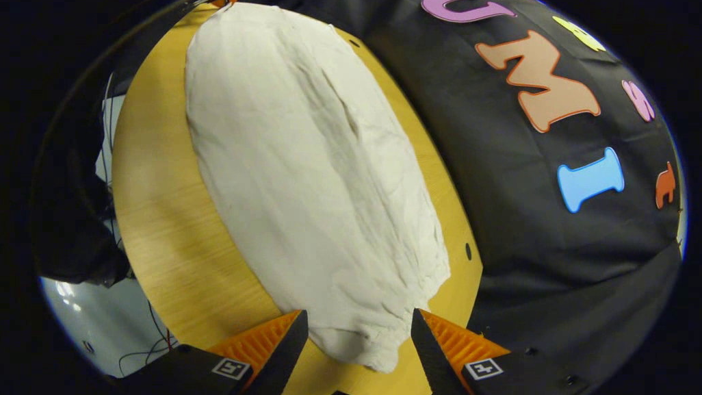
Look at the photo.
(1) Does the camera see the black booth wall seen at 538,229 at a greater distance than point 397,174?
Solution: yes
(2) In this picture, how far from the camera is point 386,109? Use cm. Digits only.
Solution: 41.8
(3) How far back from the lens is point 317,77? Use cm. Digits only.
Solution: 24.9
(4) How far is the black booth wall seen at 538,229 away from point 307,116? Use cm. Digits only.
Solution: 74.6
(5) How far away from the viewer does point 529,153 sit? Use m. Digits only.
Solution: 0.474
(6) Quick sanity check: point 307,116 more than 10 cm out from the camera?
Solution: yes
